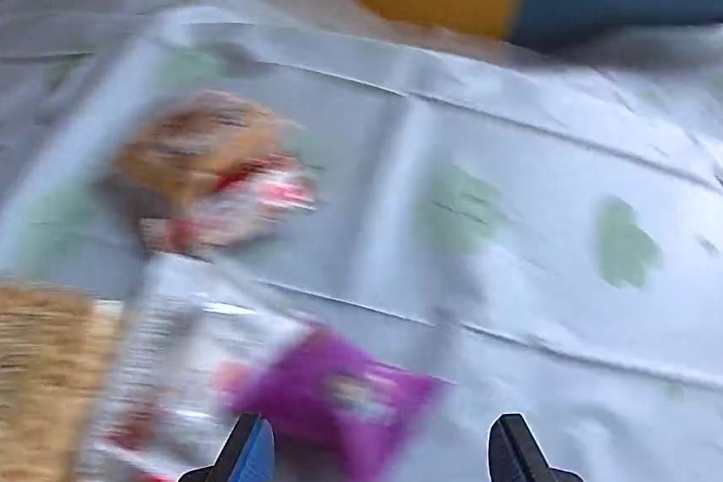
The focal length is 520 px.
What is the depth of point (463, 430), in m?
0.20
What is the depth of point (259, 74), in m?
0.32
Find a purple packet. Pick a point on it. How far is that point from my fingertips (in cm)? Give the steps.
Where the fingertips would meet: pixel (383, 429), depth ≈ 12.9 cm
Purple packet: pixel (328, 391), depth ≈ 17.4 cm
Forward = object depth - fingertip depth = 17.4 - 12.9 = 4.5 cm
Right of the fingertips ≈ -1.8 cm
Down from the fingertips ≈ -0.1 cm
Distance = √(forward² + right² + down²) = √(4.5² + (-1.8)² + (-0.1)²) = 4.8 cm
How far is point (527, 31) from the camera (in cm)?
76.9
